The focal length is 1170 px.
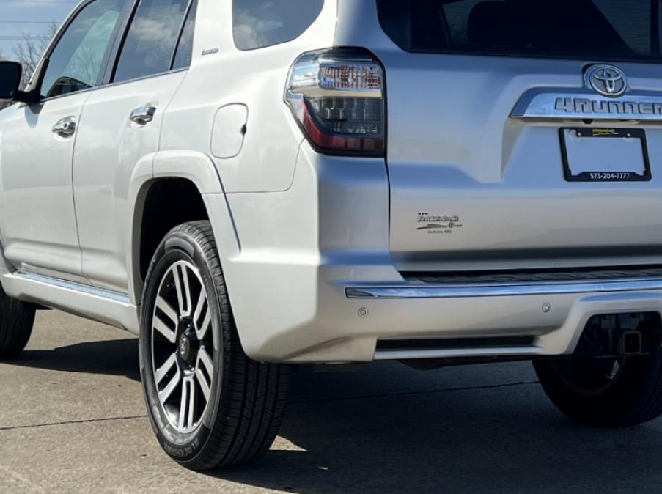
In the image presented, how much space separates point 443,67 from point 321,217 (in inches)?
24.5

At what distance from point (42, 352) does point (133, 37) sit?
251 cm

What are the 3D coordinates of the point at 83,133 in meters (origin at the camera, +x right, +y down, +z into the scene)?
(-1.10, -0.51, 5.28)

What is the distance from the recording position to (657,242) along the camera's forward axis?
153 inches

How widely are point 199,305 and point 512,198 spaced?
1.23m

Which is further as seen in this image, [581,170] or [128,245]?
[128,245]

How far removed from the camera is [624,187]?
3790mm

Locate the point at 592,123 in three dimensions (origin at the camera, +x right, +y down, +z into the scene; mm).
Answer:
(856, -404, 3789)

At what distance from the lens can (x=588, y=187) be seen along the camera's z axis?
3.73m

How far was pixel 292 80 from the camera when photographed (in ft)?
12.0

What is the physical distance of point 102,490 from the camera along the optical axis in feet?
13.5

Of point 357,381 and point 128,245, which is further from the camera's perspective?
point 357,381

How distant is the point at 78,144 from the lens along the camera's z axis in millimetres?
5312

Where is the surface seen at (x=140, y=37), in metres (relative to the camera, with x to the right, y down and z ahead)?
(-0.84, -0.93, 5.20)

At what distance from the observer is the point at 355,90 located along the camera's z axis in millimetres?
3554

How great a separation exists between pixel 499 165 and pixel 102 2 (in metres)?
2.99

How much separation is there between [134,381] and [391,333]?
2886 mm

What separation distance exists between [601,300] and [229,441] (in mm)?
1350

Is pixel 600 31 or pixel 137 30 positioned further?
pixel 137 30

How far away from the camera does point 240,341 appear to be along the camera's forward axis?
389 centimetres

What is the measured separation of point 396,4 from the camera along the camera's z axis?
12.1ft

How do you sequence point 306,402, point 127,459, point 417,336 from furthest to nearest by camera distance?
point 306,402
point 127,459
point 417,336

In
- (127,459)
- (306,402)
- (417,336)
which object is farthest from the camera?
(306,402)
